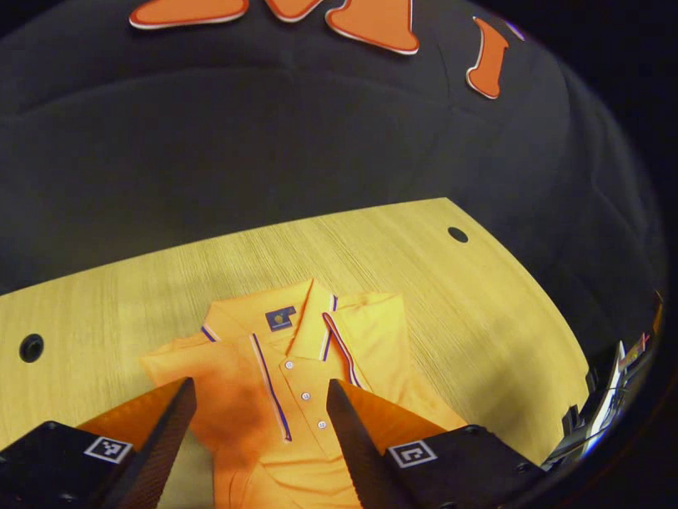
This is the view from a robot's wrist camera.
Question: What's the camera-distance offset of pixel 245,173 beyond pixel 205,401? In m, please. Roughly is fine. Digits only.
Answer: 0.14

